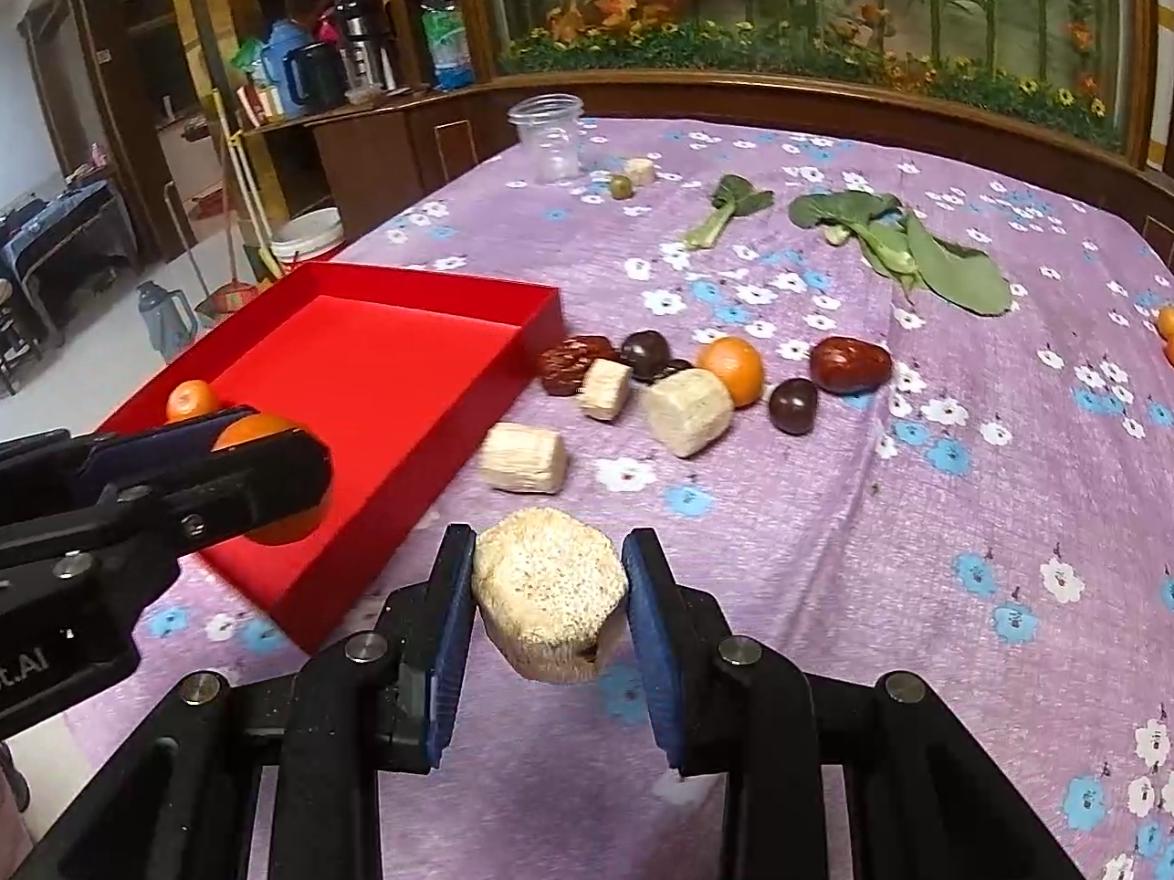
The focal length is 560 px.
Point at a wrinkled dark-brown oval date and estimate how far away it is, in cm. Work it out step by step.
Location: (565, 361)
Opposite edges: (540, 382), (613, 345)
Size in pixels = √((613 - 540)² + (382 - 345)²) = 82 px
Actual size ≈ 4.3 cm
Depth = focal length · actual size / size in pixels = 560 · 4.3 / 82 = 29.4 cm
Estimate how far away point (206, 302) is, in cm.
212.1
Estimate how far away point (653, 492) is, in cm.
24.2
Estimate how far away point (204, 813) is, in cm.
4.3
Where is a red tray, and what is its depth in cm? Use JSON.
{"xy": [398, 365], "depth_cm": 34.2}
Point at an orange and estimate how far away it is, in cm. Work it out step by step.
Location: (733, 361)
Opposite edges: (711, 342), (762, 393)
Size in pixels = √((762 - 711)² + (393 - 342)²) = 72 px
Actual size ≈ 3.6 cm
Depth = focal length · actual size / size in pixels = 560 · 3.6 / 72 = 28.0 cm
